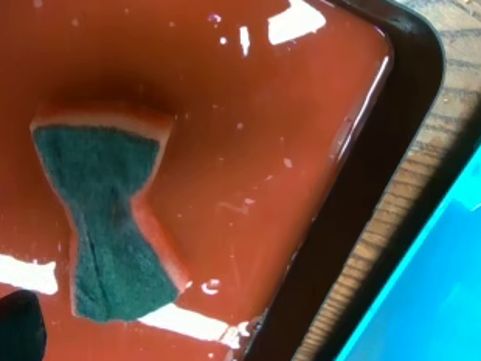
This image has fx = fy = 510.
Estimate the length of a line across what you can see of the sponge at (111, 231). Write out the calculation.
Real size ≈ 9.2 cm
Endpoints: (100, 106), (119, 319)
Size in the image = √((119 - 100)² + (319 - 106)²) = 214 px
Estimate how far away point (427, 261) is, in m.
0.27
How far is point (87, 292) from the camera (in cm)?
21.2
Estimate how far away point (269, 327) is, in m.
0.26
